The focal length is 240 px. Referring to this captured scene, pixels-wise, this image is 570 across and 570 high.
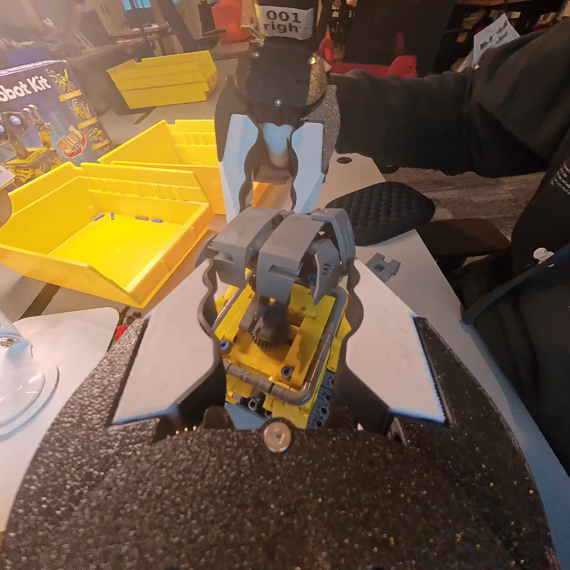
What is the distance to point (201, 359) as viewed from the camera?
74 mm

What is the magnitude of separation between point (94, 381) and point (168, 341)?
0.021 m

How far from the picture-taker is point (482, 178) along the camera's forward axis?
1.716 m

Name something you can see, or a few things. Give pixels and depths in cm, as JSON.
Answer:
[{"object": "printed kit box", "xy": [39, 117], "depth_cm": 44.0}, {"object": "black padded armrest", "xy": [382, 209], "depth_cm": 40.3}]

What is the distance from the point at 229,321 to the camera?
177 mm

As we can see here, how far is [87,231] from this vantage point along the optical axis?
47.3cm

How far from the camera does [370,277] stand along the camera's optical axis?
0.378ft

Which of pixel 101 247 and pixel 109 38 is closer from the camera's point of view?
pixel 101 247

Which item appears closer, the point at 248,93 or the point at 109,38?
the point at 248,93

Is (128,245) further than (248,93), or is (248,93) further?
(128,245)

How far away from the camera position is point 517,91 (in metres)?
0.250

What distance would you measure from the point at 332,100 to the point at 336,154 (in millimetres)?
447

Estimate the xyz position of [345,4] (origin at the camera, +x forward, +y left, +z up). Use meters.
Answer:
(3.455, -0.877, 4.047)

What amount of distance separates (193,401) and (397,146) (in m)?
0.374

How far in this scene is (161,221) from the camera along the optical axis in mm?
470

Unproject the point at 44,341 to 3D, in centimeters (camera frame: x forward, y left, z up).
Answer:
(31.5, 31.7, -7.5)

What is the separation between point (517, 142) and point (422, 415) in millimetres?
383

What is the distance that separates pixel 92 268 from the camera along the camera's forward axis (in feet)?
0.848
